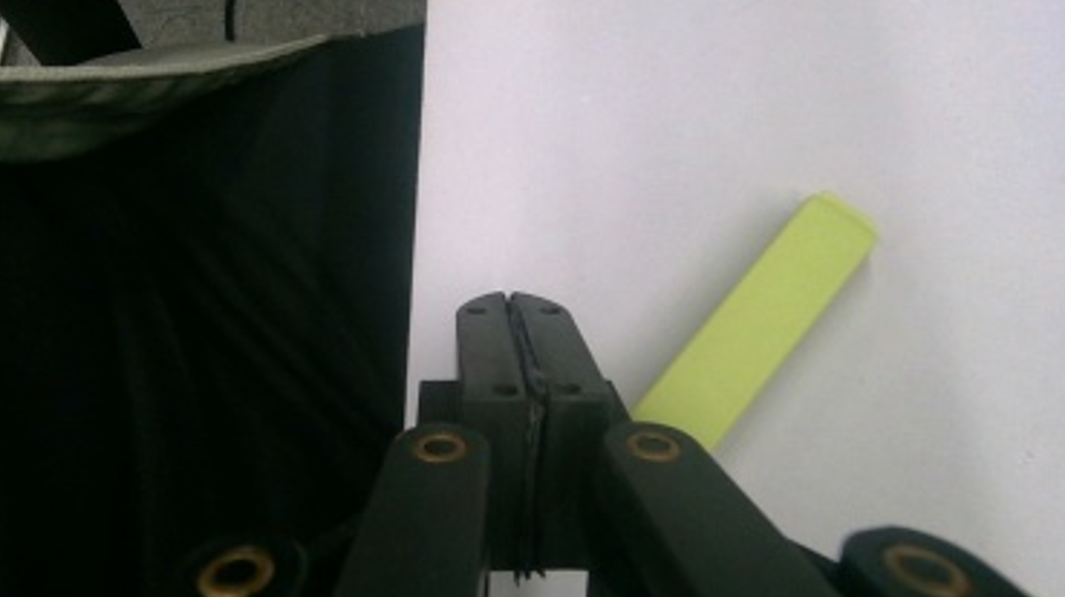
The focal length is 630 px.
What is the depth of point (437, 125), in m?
0.13
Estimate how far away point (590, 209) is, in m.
0.12
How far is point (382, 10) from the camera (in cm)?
93.6
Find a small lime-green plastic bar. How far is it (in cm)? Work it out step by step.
Position in the image: (766, 318)
Edges: (727, 298), (792, 351)
Apparent span = √((792 - 727)² + (351 - 298)²) = 84 px
True span ≈ 1.3 cm
Distance = focal length × true span / apparent span = 630 × 1.3 / 84 = 9.8 cm
